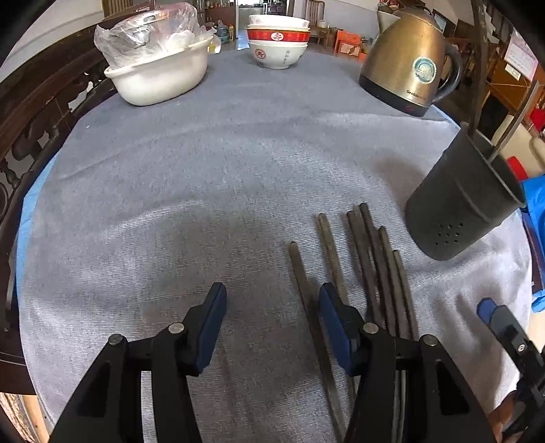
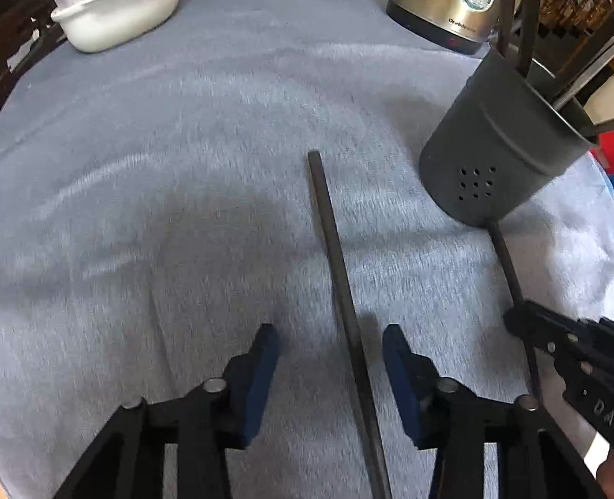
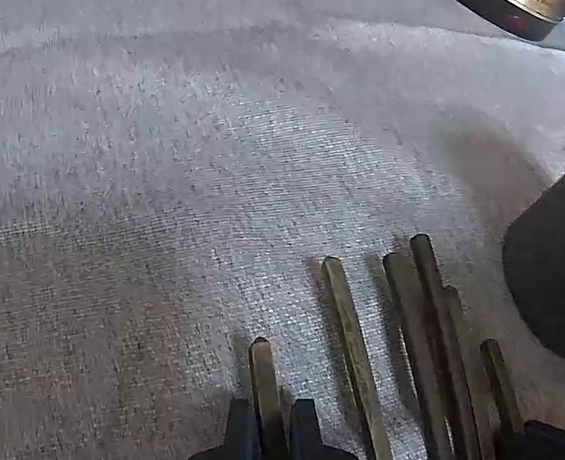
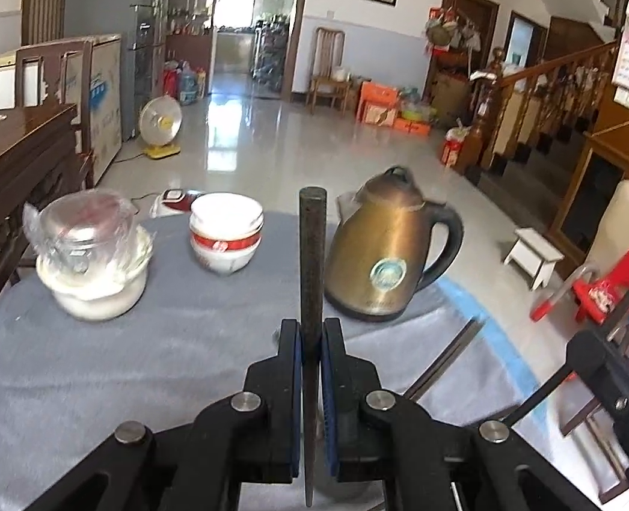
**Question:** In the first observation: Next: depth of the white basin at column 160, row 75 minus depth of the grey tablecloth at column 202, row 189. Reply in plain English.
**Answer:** The white basin at column 160, row 75 is 4.2cm farther back.

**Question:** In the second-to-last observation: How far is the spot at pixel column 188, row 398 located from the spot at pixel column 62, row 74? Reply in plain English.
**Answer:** I'd say 14.5cm.

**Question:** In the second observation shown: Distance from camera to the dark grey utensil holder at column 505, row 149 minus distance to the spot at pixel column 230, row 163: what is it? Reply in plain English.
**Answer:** Close to -5.3cm.

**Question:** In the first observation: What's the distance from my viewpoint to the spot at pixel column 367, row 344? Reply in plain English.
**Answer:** Roughly 6.6cm from the viewpoint.

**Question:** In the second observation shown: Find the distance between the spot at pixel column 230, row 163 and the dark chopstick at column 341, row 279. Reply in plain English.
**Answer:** Looks like 9.2cm.

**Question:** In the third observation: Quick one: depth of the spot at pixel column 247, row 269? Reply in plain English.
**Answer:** Looks like 14.7cm.

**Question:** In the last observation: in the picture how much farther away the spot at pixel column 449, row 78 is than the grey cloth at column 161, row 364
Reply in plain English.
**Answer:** Looks like 388.3cm.

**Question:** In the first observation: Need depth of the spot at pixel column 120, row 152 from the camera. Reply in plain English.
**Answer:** Somewhere near 19.4cm.

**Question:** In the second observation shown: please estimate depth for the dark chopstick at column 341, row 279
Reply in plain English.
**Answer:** About 14.0cm from the camera.

